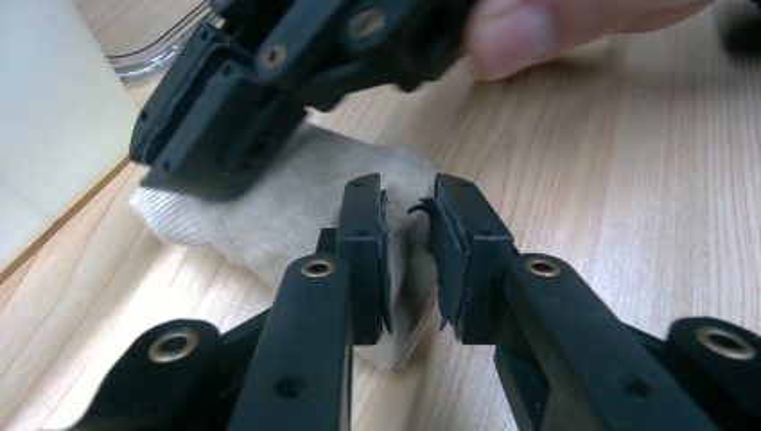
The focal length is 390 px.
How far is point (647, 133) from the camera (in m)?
0.150
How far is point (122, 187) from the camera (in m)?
0.146
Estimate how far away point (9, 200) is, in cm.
11.8
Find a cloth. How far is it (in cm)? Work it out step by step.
Pixel: (261, 228)
Edges: (267, 282), (351, 140)
Size in pixels = √((351 - 267)² + (282 - 140)²) = 165 px
Physical size ≈ 4.5 cm
Depth = focal length × physical size / size in pixels = 390 × 4.5 / 165 = 10.6 cm
